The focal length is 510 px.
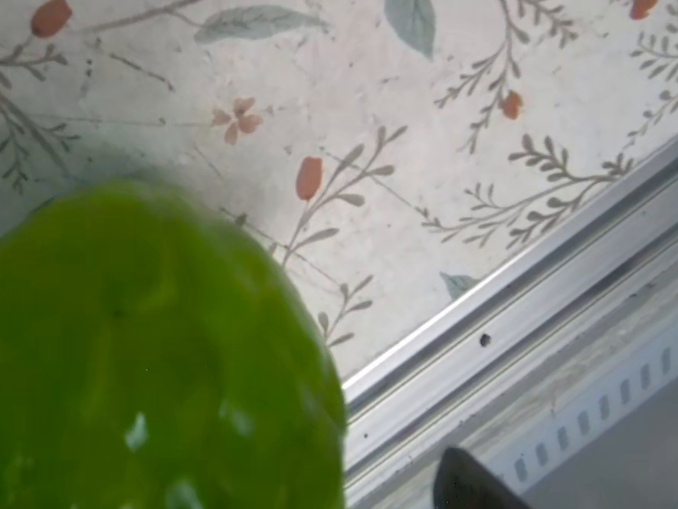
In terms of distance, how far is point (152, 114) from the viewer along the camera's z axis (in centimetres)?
10.2

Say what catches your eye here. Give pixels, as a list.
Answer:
- bright green bumpy ball (139,424)

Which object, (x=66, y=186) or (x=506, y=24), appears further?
(x=506, y=24)

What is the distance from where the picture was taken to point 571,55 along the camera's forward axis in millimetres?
160

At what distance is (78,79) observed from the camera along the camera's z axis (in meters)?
0.090

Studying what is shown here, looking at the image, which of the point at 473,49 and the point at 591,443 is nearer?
the point at 473,49

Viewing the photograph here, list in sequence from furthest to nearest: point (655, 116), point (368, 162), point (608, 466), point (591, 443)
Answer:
point (608, 466) → point (591, 443) → point (655, 116) → point (368, 162)

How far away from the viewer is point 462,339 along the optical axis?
202 millimetres

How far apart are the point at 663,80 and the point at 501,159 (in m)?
0.058

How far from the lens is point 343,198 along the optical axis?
14.2cm

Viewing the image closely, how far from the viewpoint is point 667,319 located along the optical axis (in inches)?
10.38

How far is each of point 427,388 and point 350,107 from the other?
0.366 feet

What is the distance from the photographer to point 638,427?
0.304 meters

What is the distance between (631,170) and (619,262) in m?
0.038

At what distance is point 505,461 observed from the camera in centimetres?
25.4

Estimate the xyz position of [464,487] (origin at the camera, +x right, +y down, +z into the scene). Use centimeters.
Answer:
(1.8, 3.5, 10.0)

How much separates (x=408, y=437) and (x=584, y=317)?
7.9 centimetres

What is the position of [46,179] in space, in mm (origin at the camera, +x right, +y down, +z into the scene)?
(-61, -14, 96)
